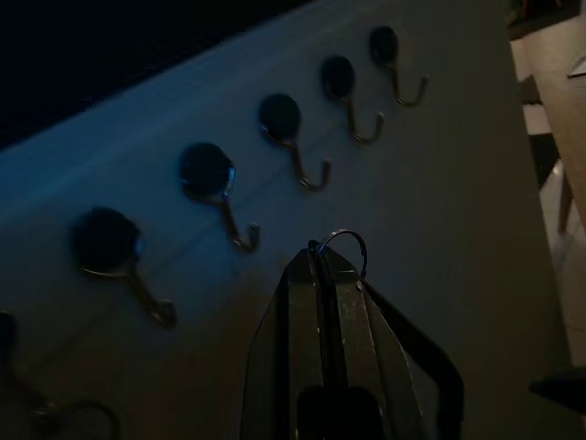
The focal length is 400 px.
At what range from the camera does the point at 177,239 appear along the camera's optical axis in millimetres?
135

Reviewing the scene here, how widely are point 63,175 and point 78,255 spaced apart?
0.078 feet

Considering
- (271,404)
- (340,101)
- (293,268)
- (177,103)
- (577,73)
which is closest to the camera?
(271,404)

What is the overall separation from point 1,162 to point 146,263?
1.93 inches

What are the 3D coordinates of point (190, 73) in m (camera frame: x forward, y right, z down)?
(0.140, -0.037, -0.052)

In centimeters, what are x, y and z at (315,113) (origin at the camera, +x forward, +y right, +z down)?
(17.8, 1.0, -4.8)

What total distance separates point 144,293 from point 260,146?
7.1 centimetres

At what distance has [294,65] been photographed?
0.170 metres

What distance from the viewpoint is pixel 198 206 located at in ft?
0.459

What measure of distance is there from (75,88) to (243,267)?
0.272 ft

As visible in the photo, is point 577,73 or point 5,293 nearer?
point 5,293

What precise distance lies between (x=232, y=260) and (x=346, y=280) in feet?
0.228

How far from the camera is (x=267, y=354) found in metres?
0.076

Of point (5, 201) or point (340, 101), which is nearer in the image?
point (5, 201)

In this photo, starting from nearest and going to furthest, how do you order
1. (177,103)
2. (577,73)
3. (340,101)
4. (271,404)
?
(271,404) < (177,103) < (340,101) < (577,73)

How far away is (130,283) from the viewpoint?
12.3cm

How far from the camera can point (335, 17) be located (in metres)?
0.186

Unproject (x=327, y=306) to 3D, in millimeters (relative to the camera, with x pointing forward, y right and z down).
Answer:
(86, 7, 19)

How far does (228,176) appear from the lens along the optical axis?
0.144 m

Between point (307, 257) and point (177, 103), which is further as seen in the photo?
point (177, 103)

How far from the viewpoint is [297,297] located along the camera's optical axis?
0.282 feet

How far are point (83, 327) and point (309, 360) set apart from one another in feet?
0.257

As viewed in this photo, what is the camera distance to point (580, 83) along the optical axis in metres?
0.708
